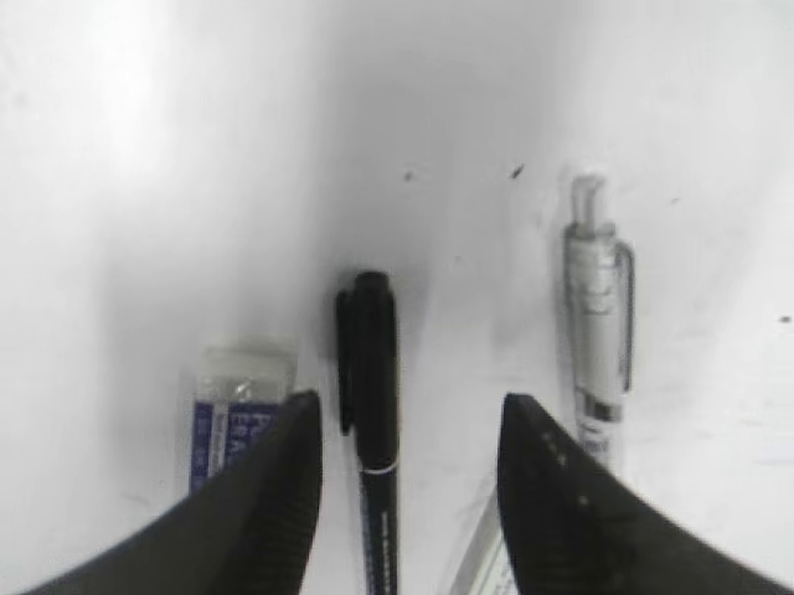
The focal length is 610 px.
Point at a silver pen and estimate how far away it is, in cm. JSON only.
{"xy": [599, 260], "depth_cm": 13.5}
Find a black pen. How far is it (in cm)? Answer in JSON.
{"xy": [365, 309], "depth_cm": 13.0}
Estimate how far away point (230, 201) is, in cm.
12.5
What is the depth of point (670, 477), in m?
0.177
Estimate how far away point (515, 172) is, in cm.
13.1
